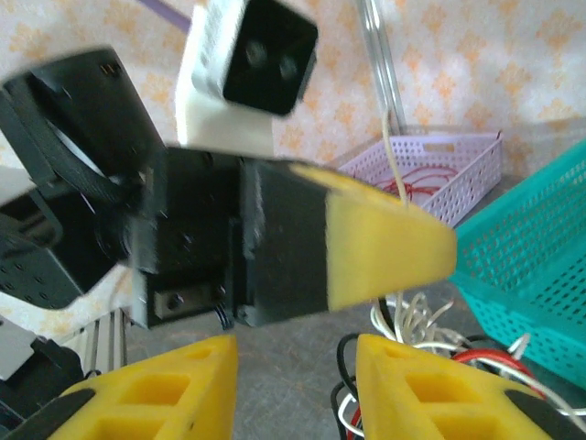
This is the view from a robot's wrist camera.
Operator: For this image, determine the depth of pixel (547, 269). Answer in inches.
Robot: 16.2 inches or so.
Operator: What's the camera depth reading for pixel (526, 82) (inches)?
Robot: About 22.4 inches from the camera.
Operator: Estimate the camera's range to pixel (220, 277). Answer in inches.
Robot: Estimated at 5.6 inches.
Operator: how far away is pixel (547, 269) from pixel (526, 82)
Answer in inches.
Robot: The distance is about 12.9 inches.
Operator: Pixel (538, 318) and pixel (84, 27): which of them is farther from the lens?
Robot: Pixel (84, 27), I'd say.
